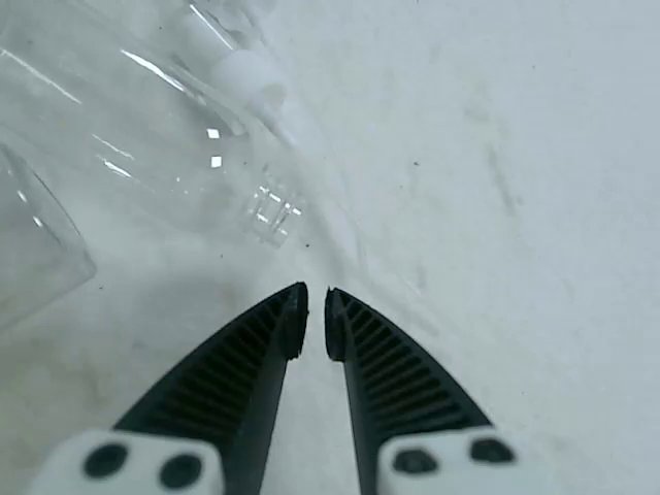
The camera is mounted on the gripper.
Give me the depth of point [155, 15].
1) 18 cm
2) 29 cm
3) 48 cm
1
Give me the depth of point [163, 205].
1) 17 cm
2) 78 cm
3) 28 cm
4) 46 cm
1
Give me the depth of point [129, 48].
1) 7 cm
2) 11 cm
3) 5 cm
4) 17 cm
4
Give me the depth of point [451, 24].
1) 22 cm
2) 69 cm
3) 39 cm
1
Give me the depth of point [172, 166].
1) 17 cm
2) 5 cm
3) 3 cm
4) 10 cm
1
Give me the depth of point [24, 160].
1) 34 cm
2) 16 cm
2
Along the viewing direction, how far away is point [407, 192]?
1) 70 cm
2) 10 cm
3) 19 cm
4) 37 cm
3
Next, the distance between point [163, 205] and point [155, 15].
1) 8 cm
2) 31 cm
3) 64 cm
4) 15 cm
1
